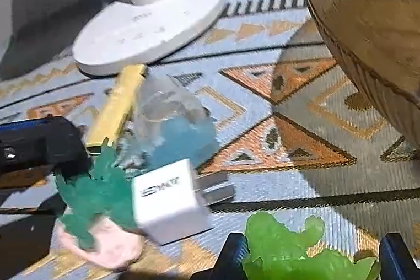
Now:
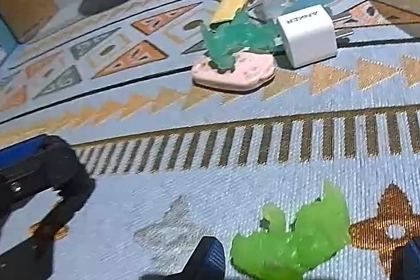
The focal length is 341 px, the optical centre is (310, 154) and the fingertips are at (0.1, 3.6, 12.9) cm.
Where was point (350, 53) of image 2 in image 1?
[231, 223]
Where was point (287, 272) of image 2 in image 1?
out of view
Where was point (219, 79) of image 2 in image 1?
[82, 253]
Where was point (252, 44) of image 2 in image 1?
[115, 207]
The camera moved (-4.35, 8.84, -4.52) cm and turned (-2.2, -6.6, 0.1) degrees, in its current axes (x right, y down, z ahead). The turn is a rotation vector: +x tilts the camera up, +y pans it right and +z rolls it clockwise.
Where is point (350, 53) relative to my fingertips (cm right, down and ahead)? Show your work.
Match in image 1: (231, 223)
Lens distortion: small
Corrected for the turn = (231, 223) rotated by (2.2, 6.6, -0.1) degrees = (272, 208)
Disparity in y = 208 − 53 = 155 px
Pixels from centre = 208 − 154 = 54 px
Depth = (focal length × move down − pixels from centre × move ahead) ÷ disparity = (341 × 8.84 − 54 × (-4.52)) ÷ 155 = (3014.44 − (-244.08)) ÷ 155 = 3258.52 ÷ 155 = 21.0 cm
Right of the camera ≈ 2.6 cm
Down from the camera ≈ -6.5 cm
From the fingertips = (right, down, depth) − fingertips = (2.6, -6.5, 21.0) − (0.1, 3.6, 12.9) = (2.5, -10.1, 8.1) cm
Would closing now pinch that exact spot? no
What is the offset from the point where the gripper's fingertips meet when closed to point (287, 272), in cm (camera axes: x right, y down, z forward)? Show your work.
Match in image 1: out of view, so can't triangulate
Depth by eye ≈ 12.1 cm
Right of the camera ≈ -0.8 cm
Down from the camera ≈ 4.4 cm
From the fingertips = (right, down, depth) − fingertips = (-0.8, 4.4, 12.1) − (0.1, 3.6, 12.9) = (-0.9, 0.8, -0.8) cm
Would closing now pinch that exact spot? yes
